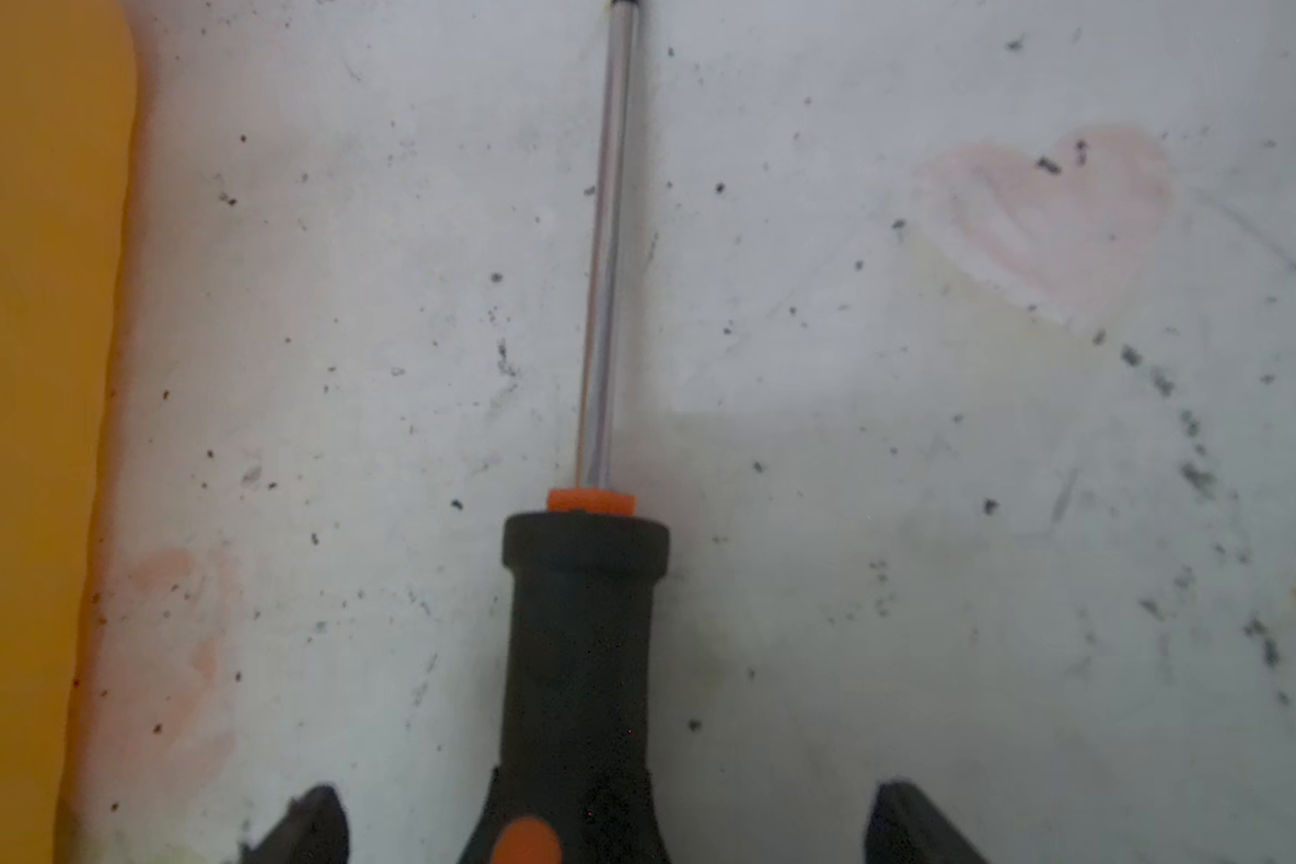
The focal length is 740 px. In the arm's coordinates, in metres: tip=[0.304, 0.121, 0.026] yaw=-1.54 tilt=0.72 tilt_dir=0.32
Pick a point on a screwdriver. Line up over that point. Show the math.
Screwdriver: pixel (578, 677)
Spot straight below the gripper: (602, 819)
Gap right in the image ≈ -0.003 m
Gap up in the image ≈ 0.017 m
Image right, in the arm's axes = (cos(yaw), sin(yaw)) = (cos(-1.54), sin(-1.54)) = (0.031, -1.000)
Image up, in the arm's axes = (-sin(yaw), cos(yaw)) = (1.000, 0.031)
Move = gap right × image right + gap up × image up = -0.003 × (0.031, -1.000) + 0.017 × (1.000, 0.031) = (0.017, 0.004) m
New position = tip + move = (0.304, 0.121) + (0.017, 0.004) = (0.321, 0.125) m
Length of the move = √(0.017² + 0.004²) = 0.017 m
Already lined up (within 0.02 m)? 0.017 < 0.02, so yes
